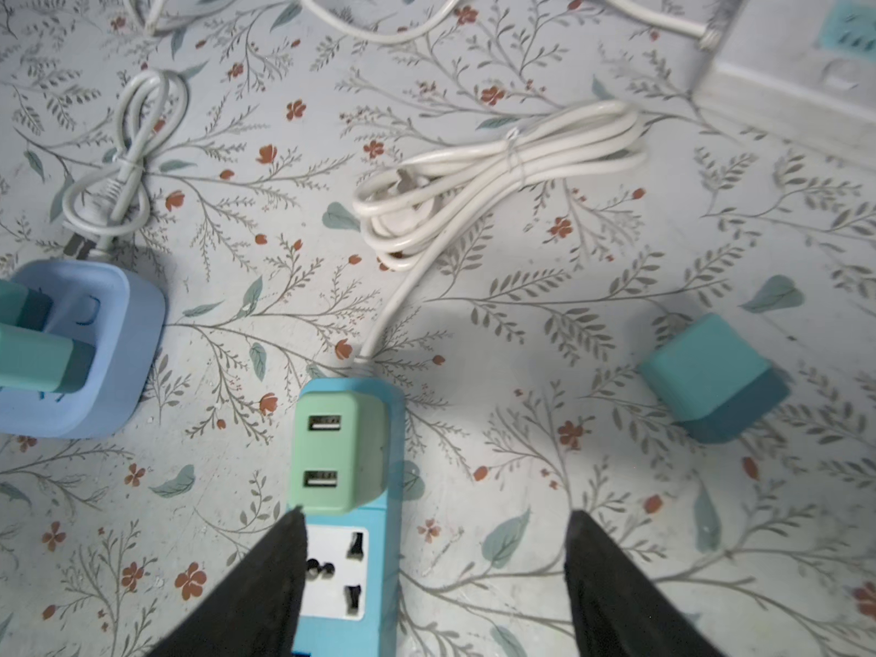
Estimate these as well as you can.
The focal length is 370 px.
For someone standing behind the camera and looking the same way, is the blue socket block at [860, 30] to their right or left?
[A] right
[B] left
A
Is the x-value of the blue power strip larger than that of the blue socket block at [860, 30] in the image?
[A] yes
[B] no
B
